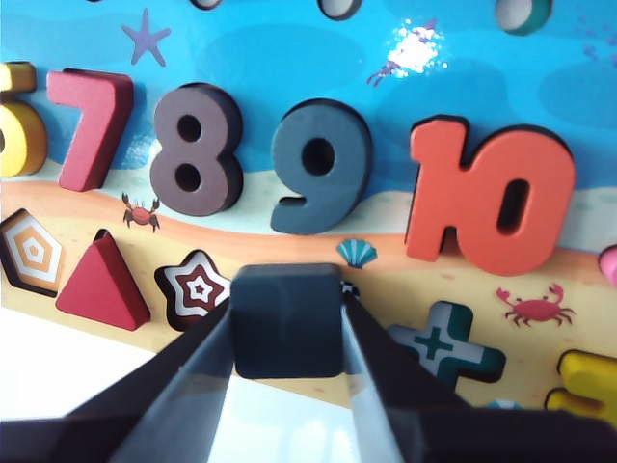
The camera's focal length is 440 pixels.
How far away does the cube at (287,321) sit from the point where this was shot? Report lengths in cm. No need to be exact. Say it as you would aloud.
Thirteen centimetres
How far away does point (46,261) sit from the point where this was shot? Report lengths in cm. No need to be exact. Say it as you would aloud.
Eighteen centimetres
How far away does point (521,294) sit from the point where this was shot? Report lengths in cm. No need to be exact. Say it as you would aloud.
Twelve centimetres
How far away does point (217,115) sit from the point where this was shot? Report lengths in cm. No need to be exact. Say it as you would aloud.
Twelve centimetres
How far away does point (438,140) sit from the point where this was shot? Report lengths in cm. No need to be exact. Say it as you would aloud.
Eleven centimetres
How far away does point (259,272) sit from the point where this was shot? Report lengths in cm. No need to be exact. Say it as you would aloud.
Thirteen centimetres
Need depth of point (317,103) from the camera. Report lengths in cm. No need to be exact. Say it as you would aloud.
Twelve centimetres
